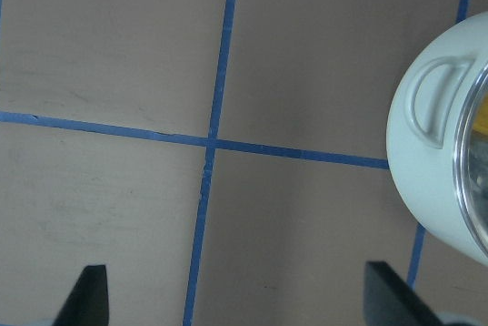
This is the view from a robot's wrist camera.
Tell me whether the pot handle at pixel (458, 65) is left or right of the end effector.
right

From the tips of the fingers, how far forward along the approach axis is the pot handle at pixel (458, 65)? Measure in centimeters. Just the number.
19

